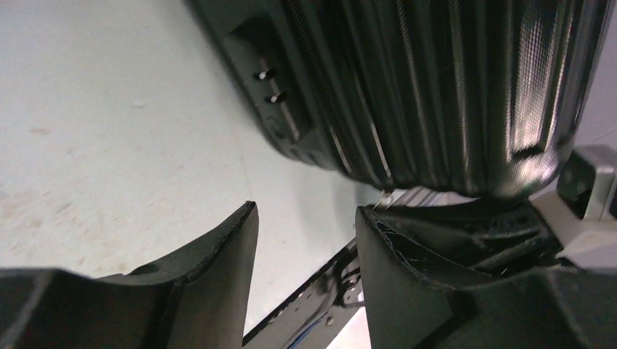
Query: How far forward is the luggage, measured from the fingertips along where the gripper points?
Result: 51 millimetres more.
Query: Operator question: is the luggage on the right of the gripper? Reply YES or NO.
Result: YES
